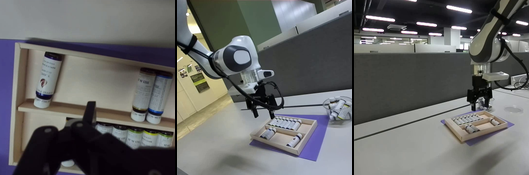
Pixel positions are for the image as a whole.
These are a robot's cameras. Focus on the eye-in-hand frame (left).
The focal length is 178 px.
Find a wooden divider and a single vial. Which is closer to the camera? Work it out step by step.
Wooden divider: at (115, 116), depth ≈ 26.9 cm
Single vial: at (49, 75), depth ≈ 24.2 cm
Compare the depths: 24.2 < 26.9
Closer to the camera: single vial
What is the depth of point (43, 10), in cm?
24.6
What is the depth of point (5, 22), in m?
0.25
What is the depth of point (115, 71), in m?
0.27
